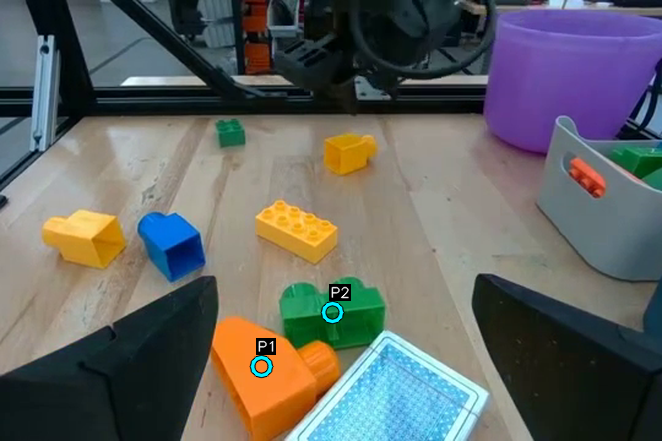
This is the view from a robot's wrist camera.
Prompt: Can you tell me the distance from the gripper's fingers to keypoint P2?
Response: 13.4 centimetres

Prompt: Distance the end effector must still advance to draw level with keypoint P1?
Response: 7.2 centimetres

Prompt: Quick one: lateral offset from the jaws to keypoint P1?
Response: left by 3.4 centimetres

